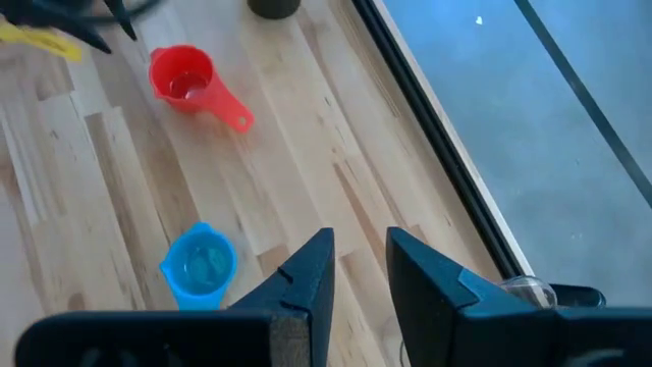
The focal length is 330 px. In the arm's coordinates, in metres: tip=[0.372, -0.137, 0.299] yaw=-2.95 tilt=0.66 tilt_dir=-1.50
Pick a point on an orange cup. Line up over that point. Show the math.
Orange cup: at (186, 83)
Spot straight below the gripper: (316, 273)
Error right in the picture ≈ -0.180 m
Error up in the picture ≈ 0.246 m
Picture right, in the arm's axes = (cos(yaw), sin(yaw)) = (cos(-2.95), sin(-2.95)) = (-0.982, -0.190)
Picture up, in the arm's axes = (-sin(yaw), cos(yaw)) = (0.190, -0.982)
Move = error right × picture right + error up × picture up = -0.180 × (-0.982, -0.190) + 0.246 × (0.190, -0.982) = (0.224, -0.207) m
Target = tip + move = (0.372, -0.137) + (0.224, -0.207) = (0.596, -0.344) m
Distance to move = √(0.224² + (-0.207)²) = 0.305 m
Lined up before the move (within 0.02 m)? 0.305 ≥ 0.02, so no
